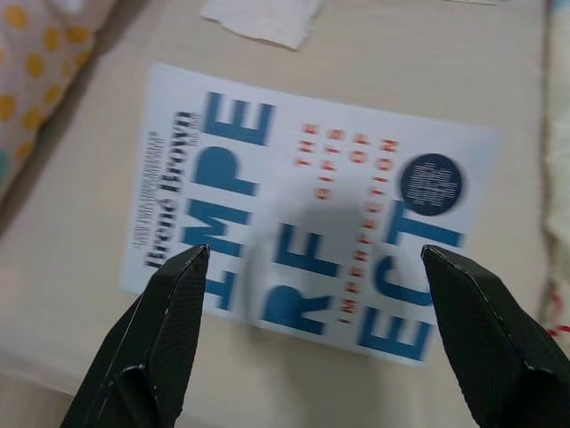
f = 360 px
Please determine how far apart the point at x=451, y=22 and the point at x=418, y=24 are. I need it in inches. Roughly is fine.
1
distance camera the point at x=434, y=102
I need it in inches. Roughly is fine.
11
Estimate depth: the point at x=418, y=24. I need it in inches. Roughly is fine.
12
